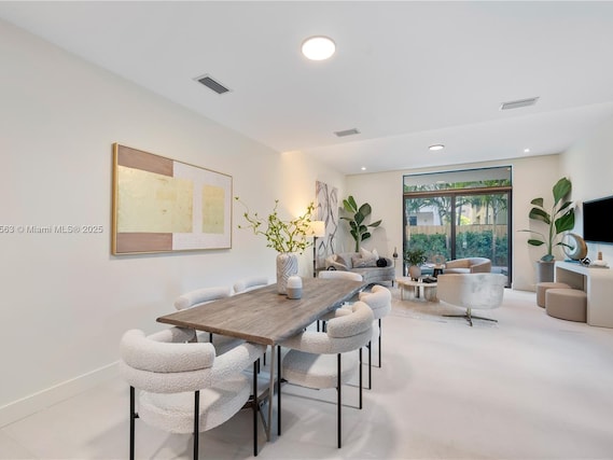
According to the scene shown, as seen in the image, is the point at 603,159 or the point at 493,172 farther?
the point at 493,172

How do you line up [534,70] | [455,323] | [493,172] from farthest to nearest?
1. [493,172]
2. [455,323]
3. [534,70]

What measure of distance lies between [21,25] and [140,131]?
903 mm

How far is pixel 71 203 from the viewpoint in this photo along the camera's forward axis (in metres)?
2.09

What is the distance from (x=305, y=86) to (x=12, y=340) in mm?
2797

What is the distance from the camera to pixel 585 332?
11.3ft

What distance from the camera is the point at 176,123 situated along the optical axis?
2.87 meters

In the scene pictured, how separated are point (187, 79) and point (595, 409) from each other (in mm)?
3951

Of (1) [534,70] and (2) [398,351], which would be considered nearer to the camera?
(1) [534,70]

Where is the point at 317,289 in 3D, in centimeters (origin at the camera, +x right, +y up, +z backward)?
(10, -53, -252)

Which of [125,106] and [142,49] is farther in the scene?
[125,106]

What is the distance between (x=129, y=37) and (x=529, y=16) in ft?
8.34

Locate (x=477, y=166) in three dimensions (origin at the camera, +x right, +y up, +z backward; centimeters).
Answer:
(386, 144, -635)

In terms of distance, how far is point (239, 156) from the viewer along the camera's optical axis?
3.71 meters

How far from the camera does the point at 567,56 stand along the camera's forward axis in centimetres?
204

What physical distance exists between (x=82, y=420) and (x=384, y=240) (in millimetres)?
6549

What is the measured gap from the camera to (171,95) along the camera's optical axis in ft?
8.86

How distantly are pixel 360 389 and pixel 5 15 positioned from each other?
3.27m

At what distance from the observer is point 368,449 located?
1589 mm

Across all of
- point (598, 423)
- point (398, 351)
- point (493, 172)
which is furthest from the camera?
point (493, 172)

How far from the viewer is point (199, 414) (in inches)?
49.0

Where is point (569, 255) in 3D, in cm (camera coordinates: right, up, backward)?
(432, -42, -460)

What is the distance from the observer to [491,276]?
362 centimetres
